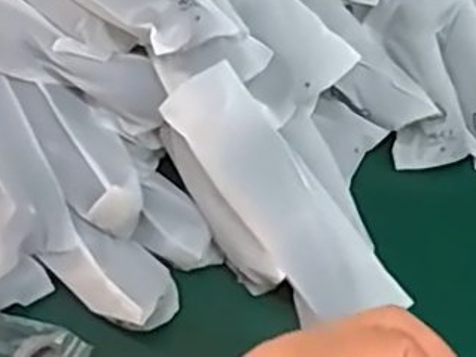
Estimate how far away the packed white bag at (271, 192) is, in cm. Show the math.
Opposite edges: (183, 83), (358, 312)
Actual size ≈ 14.8 cm
Apparent size = √((358 − 183)² + (312 − 83)²) = 288 px
Focal length ≈ 830 px
Distance from the camera = focal length × actual size / apparent size = 830 × 14.8 / 288 = 42.7 cm
